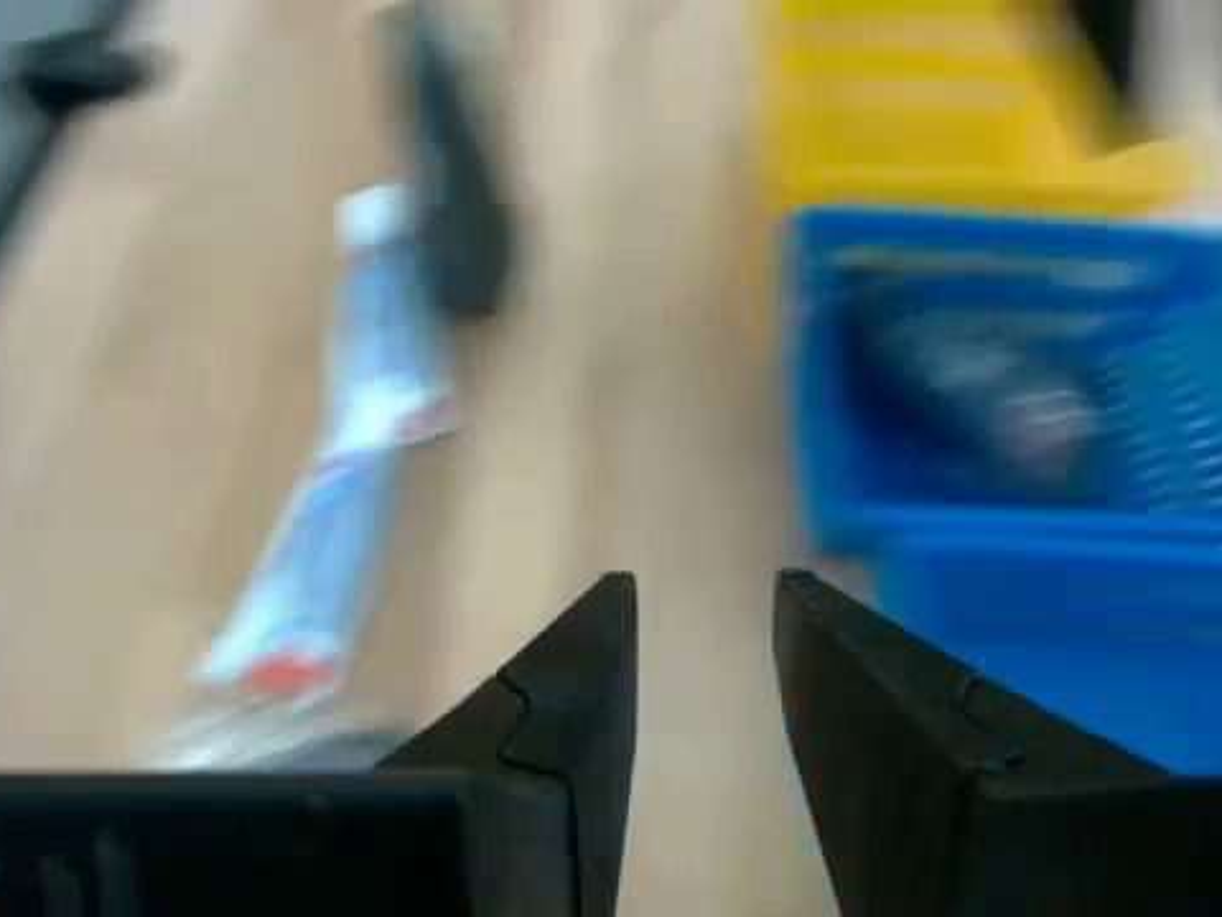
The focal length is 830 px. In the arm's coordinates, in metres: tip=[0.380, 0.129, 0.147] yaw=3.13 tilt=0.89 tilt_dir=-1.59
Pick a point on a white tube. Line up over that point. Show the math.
White tube: at (327, 520)
Spot straight below the gripper: (652, 792)
Gap right in the picture ≈ -0.100 m
Gap up in the picture ≈ 0.075 m
Picture right, in the arm's axes = (cos(yaw), sin(yaw)) = (cos(3.13), sin(3.13)) = (-1.000, 0.012)
Picture up, in the arm's axes = (-sin(yaw), cos(yaw)) = (-0.012, -1.000)
Move = gap right × picture right + gap up × picture up = -0.100 × (-1.000, 0.012) + 0.075 × (-0.012, -1.000) = (0.099, -0.076) m
New position = tip + move = (0.380, 0.129) + (0.099, -0.076) = (0.479, 0.053) m
Distance to move = √(0.099² + (-0.076)²) = 0.125 m
Lined up already (within 0.02 m)? 0.125 ≥ 0.02, so no
